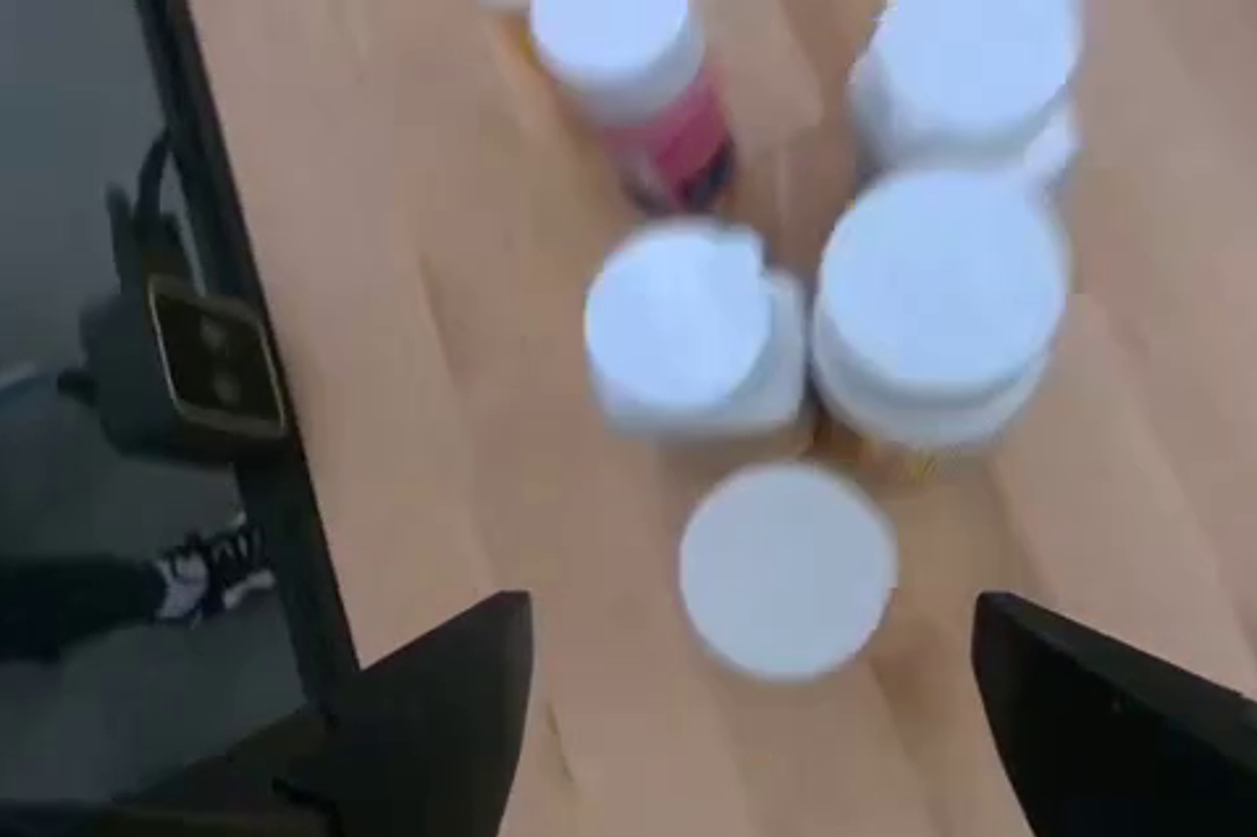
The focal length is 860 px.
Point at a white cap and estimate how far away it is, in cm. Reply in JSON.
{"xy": [785, 568], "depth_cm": 17.8}
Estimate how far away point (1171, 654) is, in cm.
22.3
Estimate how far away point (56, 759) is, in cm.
121.6
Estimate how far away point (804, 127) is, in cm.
26.1
